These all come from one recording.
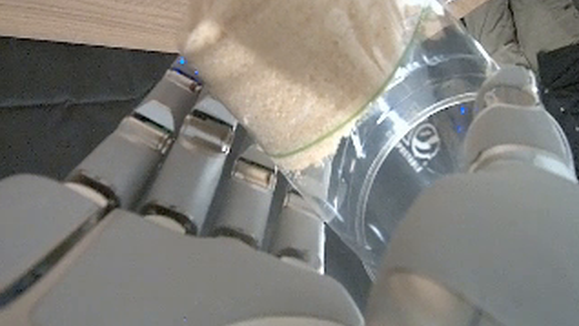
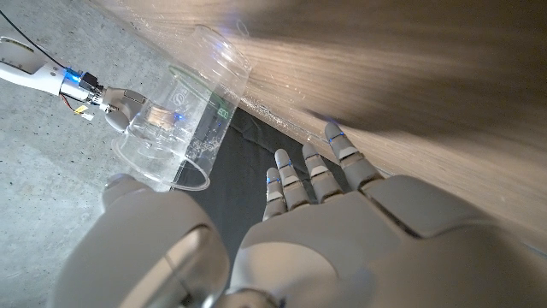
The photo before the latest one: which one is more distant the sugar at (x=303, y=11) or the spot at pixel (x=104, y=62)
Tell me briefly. The spot at pixel (x=104, y=62) sits farther back.
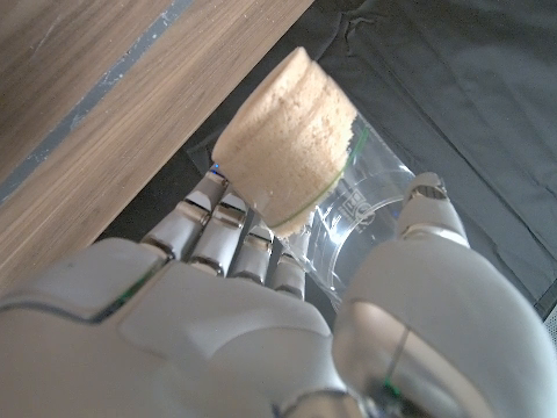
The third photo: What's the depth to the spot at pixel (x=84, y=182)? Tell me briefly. That's 31.2 cm.
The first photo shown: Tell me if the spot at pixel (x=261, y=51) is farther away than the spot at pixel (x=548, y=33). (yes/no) No.
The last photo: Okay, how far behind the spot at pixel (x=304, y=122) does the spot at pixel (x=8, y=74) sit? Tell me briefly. About 6.9 cm further away.
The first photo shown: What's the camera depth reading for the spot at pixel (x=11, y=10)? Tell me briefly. It's roughly 45.2 cm from the lens.
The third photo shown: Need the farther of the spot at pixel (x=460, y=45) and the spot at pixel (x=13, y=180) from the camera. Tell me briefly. The spot at pixel (x=460, y=45) sits farther back.
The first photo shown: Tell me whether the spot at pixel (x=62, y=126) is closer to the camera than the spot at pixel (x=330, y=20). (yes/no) No.
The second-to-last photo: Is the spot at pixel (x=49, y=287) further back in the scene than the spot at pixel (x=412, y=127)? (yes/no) Yes.
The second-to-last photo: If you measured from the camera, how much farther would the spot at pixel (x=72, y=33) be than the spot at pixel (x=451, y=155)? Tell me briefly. 59.9 cm farther.
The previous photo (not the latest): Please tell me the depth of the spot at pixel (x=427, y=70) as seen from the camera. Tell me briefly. Its depth is about 6.9 cm.
